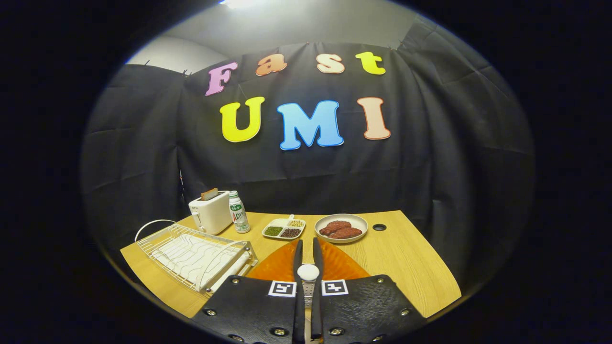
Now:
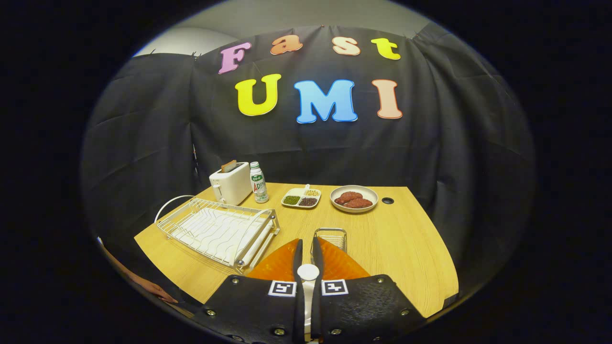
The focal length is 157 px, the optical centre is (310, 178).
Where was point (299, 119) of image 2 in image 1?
[283, 146]
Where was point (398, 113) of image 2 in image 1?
[386, 133]
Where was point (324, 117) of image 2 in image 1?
[308, 143]
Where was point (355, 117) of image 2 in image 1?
[340, 141]
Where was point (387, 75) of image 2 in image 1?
[373, 92]
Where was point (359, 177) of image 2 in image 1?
[348, 204]
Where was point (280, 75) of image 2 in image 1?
[263, 98]
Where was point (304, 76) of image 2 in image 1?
[288, 98]
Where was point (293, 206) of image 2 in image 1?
[275, 237]
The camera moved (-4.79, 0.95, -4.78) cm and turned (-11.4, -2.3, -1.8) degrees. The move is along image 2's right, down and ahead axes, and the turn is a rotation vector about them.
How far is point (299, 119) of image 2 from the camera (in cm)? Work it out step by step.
Match in image 1: (283, 146)
Lens distortion: too large to triangulate
Estimated depth ≈ 81.6 cm
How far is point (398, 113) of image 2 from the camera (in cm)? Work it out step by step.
Match in image 1: (386, 133)
Lens distortion: too large to triangulate
Estimated depth ≈ 74.8 cm
